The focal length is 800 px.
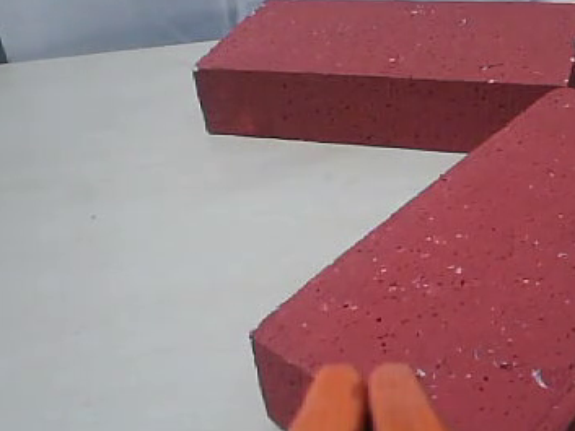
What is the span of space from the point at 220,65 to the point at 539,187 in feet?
0.80

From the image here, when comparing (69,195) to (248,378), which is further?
(69,195)

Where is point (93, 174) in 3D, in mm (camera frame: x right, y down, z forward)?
(-124, -26, 530)

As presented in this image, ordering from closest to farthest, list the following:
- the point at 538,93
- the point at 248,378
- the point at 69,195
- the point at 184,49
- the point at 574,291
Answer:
the point at 574,291
the point at 248,378
the point at 538,93
the point at 69,195
the point at 184,49

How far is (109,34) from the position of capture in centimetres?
72.1

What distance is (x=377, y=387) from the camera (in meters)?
0.11

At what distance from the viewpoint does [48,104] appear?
0.63 m

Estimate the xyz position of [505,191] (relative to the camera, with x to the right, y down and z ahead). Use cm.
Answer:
(9.9, -1.1, 35.8)

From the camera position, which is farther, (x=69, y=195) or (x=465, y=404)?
(x=69, y=195)

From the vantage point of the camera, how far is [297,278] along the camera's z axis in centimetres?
41.1

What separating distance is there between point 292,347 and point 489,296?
0.08m

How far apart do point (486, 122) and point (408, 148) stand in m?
0.05

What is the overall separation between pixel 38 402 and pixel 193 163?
0.20m

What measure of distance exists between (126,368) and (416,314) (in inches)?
5.85

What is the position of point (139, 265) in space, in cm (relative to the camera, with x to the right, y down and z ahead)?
(-7.9, 2.7, 44.2)

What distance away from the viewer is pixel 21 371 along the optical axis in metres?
0.39

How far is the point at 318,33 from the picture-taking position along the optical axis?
0.54 meters

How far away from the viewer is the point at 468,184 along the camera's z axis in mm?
366

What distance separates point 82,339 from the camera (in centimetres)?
40.1

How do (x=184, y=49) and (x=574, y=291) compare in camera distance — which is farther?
(x=184, y=49)

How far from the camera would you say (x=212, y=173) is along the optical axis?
509 mm

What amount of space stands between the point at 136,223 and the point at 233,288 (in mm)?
93

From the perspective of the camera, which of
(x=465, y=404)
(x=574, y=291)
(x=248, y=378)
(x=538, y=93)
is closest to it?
(x=465, y=404)
